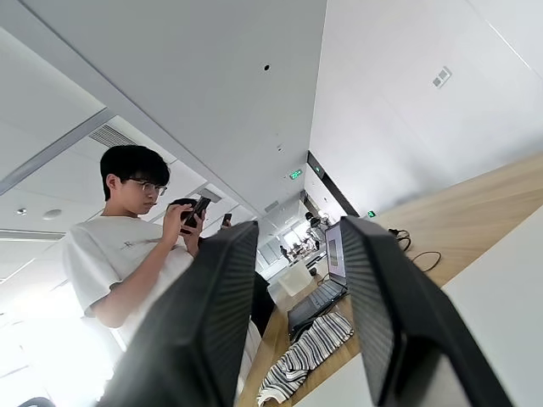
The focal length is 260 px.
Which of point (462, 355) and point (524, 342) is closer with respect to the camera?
point (462, 355)

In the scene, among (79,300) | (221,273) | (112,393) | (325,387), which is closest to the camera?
(112,393)

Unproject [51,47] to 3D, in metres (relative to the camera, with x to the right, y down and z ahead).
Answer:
(-0.879, -0.646, 0.961)

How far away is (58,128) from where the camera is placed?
51.12 inches

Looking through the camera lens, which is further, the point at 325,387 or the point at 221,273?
the point at 325,387

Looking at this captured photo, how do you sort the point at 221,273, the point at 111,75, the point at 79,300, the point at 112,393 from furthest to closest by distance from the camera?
the point at 111,75 → the point at 79,300 → the point at 221,273 → the point at 112,393

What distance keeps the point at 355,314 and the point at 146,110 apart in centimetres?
170.8

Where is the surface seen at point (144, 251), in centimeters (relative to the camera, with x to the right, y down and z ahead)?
(-45.8, 11.4, 85.9)

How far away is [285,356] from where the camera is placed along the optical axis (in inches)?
24.66

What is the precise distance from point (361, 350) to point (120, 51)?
1496 mm

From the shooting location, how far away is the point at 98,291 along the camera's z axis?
77.9 centimetres

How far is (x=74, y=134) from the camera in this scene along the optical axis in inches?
54.31

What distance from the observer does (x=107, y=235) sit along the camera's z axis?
32.96 inches

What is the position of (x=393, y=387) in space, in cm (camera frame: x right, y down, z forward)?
(2.6, 4.0, 6.1)

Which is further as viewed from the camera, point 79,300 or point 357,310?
point 79,300

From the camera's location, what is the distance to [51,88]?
3.710 feet

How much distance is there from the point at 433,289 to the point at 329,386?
468 mm

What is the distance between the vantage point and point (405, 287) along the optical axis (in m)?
0.062

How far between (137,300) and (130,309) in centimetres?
3.0

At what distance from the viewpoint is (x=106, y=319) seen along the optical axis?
76.1 centimetres

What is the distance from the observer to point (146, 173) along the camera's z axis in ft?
2.976

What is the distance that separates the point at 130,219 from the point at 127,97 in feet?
2.611

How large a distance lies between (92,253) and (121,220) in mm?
137
